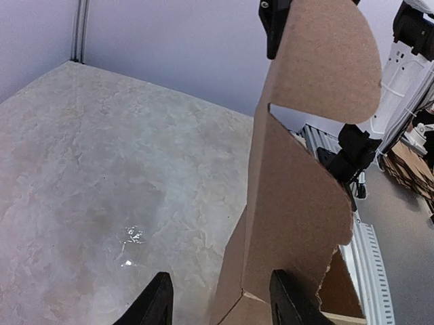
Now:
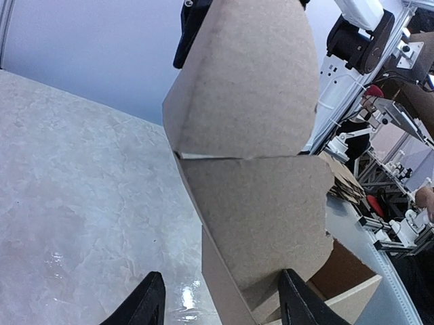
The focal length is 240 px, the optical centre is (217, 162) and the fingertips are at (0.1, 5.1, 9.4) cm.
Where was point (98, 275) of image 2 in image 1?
[172, 243]
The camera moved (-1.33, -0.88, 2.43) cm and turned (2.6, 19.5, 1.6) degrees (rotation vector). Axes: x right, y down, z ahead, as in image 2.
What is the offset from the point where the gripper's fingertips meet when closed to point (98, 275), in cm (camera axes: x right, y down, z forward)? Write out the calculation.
Match in image 1: (172, 243)
Lens distortion: too large to triangulate
Depth by eye ≈ 22.9 cm
Right of the camera ≈ -13.6 cm
Down from the camera ≈ 12.9 cm
From the fingertips = (right, down, depth) − fingertips = (-13.6, 12.9, 22.9) − (0.1, 5.1, 9.4) = (-13.7, 7.8, 13.5) cm
Would closing now pinch that exact spot? no
